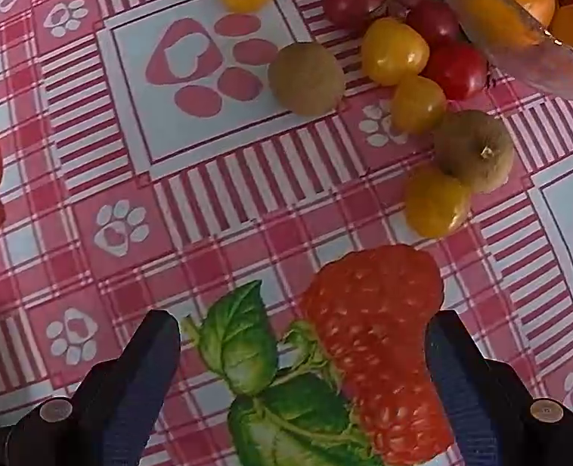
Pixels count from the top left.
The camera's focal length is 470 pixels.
> depth of the spot at (569,81)
5.1 inches
> Estimate the distance between the camera and the spot at (250,423).
5.5 inches
> Please identify which of the spot at (282,255) and the spot at (487,404) is nearest the camera.
the spot at (487,404)
